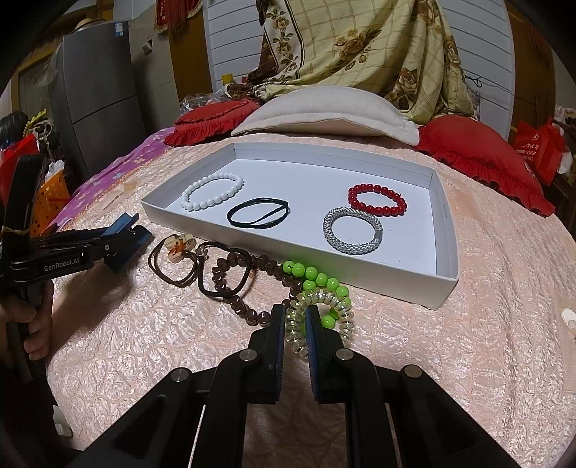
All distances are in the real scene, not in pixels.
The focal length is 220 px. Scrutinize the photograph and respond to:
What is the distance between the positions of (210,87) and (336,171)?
1.361 m

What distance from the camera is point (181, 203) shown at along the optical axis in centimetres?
26.7

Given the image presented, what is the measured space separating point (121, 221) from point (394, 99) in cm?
103.3

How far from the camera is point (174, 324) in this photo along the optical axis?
145mm

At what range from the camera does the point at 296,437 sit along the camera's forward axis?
90 mm

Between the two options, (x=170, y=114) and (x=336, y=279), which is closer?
(x=336, y=279)

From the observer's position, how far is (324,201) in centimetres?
24.3

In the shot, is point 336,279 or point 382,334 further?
point 336,279

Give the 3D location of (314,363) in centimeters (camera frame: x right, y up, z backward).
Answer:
(0.9, -3.9, -7.4)

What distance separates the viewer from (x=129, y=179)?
1.374 ft

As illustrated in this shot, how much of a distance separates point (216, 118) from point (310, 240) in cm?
50.6

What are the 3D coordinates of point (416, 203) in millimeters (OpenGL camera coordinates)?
(154, 64, -235)

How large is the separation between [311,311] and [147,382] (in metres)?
0.124

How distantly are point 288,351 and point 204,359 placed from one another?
0.182ft

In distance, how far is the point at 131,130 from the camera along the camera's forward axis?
106.5 centimetres

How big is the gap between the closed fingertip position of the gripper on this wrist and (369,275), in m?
0.059

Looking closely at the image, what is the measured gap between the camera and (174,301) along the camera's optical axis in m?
0.161

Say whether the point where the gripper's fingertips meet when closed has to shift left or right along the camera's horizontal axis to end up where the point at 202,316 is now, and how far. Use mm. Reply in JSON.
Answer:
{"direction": "left", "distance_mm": 65}

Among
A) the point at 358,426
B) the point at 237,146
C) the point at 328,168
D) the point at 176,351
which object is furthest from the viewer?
the point at 237,146

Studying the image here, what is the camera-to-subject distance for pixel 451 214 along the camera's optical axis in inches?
6.47

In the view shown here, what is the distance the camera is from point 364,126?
36.3 centimetres

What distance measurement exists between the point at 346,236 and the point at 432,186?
16.1 centimetres

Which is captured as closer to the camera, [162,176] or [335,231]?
[335,231]

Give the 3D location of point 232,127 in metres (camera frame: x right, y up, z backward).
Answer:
(-0.149, 0.329, -0.486)

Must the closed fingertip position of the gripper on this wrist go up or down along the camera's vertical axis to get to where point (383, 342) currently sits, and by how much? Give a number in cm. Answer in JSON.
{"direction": "down", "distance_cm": 1.9}

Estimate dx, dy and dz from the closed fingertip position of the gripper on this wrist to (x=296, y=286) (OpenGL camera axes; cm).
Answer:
(0.3, 1.4, -3.0)

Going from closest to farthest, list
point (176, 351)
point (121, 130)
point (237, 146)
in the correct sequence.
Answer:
point (176, 351), point (237, 146), point (121, 130)
